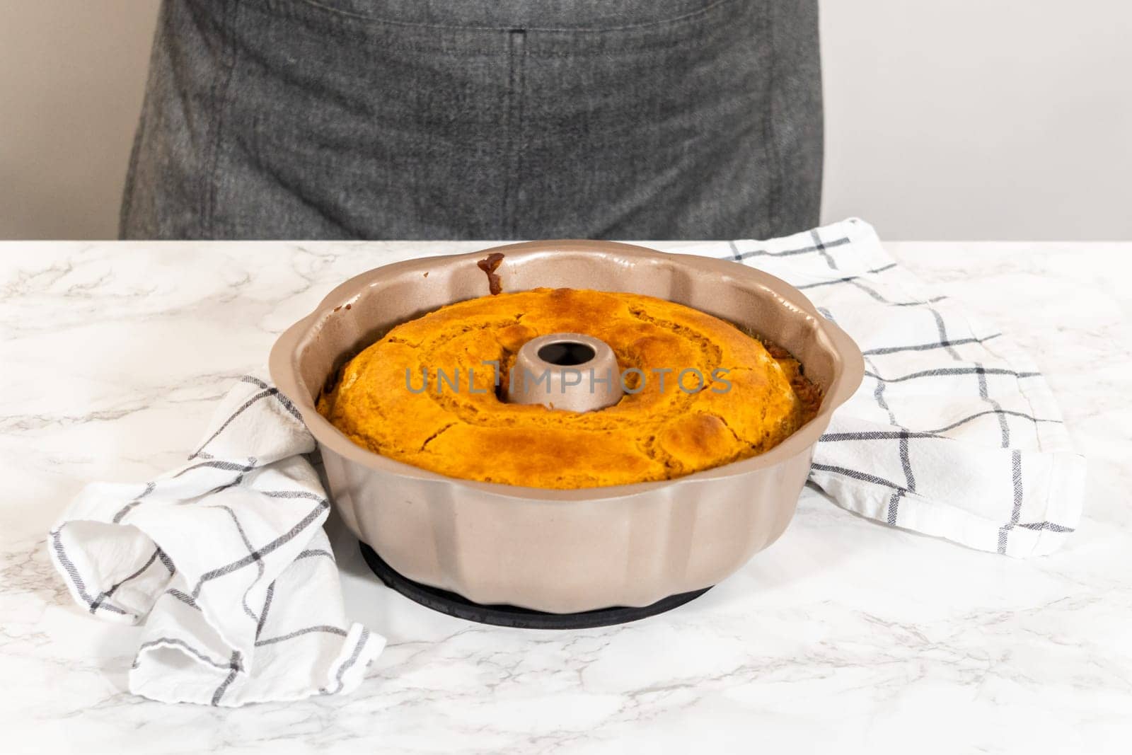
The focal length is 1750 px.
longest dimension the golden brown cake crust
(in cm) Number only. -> 20.8
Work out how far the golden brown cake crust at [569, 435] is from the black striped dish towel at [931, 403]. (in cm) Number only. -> 24.2
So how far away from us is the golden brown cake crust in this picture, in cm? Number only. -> 70.1
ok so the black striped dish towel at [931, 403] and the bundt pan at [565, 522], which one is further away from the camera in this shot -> black striped dish towel
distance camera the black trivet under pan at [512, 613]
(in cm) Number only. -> 73.0
